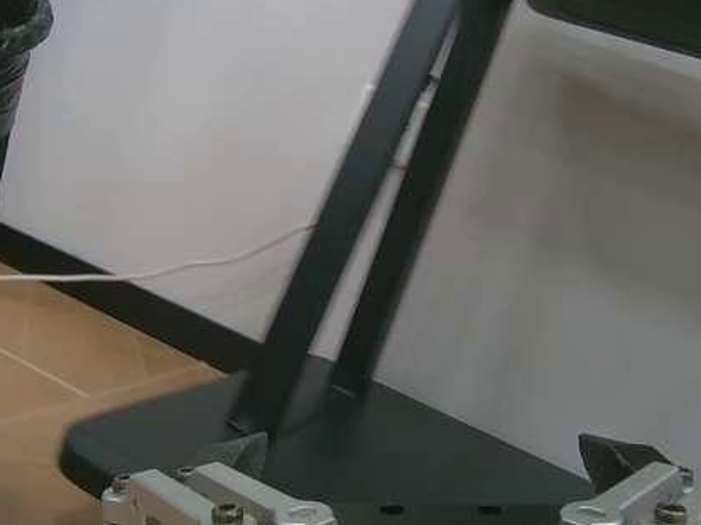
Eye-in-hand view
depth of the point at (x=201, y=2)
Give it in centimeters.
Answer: About 94.6 cm.
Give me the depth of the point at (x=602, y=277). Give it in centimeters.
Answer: I'd estimate 76.3 cm.
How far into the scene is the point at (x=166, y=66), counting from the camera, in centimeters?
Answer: 96.8 cm.
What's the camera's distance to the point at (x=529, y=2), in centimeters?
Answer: Approximately 73.2 cm.
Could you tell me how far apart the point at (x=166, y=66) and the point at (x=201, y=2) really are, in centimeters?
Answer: My estimate is 10.2 cm.
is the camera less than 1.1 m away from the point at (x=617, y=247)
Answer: yes
